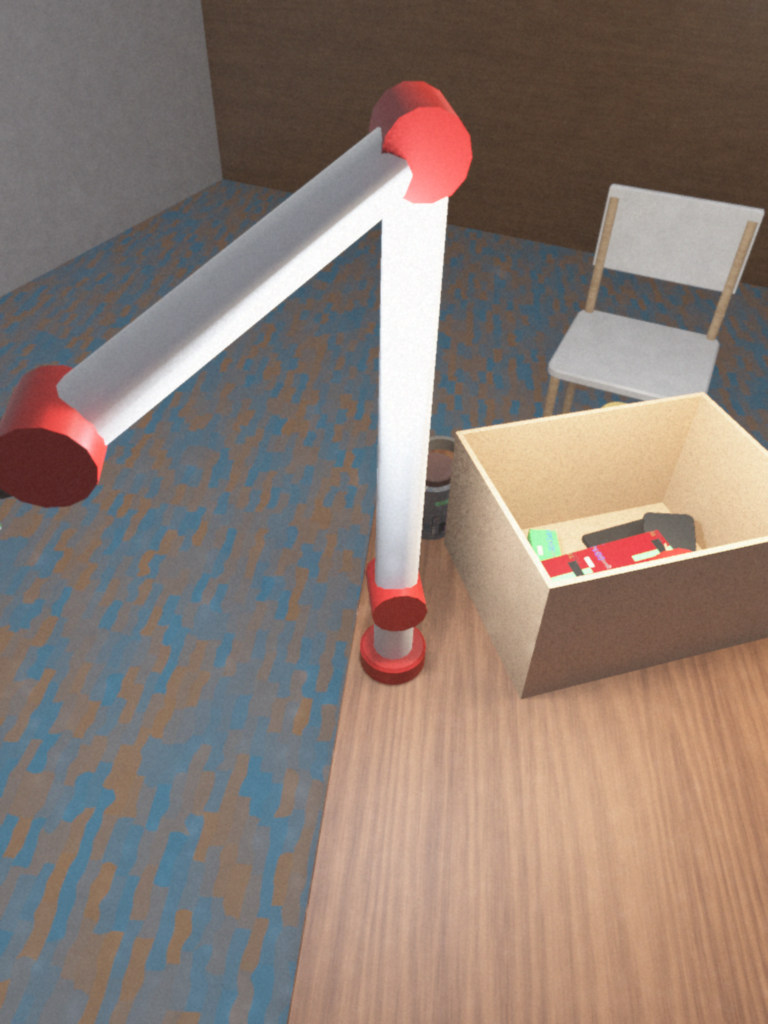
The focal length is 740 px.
[request] 200 centimeters: is the surface at (x=538, y=691) farther than that from the camera? True or false?
[reply] false
[request] need distance the surface at (x=729, y=498) to the surface at (x=653, y=542)
Answer in a sentence.
[reply] The surface at (x=729, y=498) and the surface at (x=653, y=542) are 13.0 centimeters apart.
[request] Depth to the surface at (x=601, y=1020), please. Answer in a sentence.
[reply] From the viewpoint of this photo, the surface at (x=601, y=1020) is 70.8 centimeters away.
[request] Give the 3D distance separating the surface at (x=221, y=290) and the surface at (x=3, y=384). Answer in a sentence.
[reply] The segment joining the surface at (x=221, y=290) and the surface at (x=3, y=384) has a length of 269.8 centimeters.
[request] Is the surface at (x=729, y=498) or the surface at (x=3, y=384) the nearer one? Answer in a sentence.
[reply] Of the surface at (x=3, y=384) and the surface at (x=729, y=498), the one nearer the lens is the surface at (x=729, y=498).
[request] Can you tell how far the surface at (x=606, y=494) is from the camera? Answer in a sentence.
[reply] The camera is separated from the surface at (x=606, y=494) by 120.2 centimeters.
[request] From this vantage point, how far off is the surface at (x=221, y=290)? Answer in a sentence.
[reply] The range from the camera to the surface at (x=221, y=290) is 50.5 centimeters.
[request] What's the distance to the surface at (x=653, y=542) from the camera position? Answer in a sentence.
[reply] Relative to the camera, the surface at (x=653, y=542) sits at a depth of 109.4 centimeters.
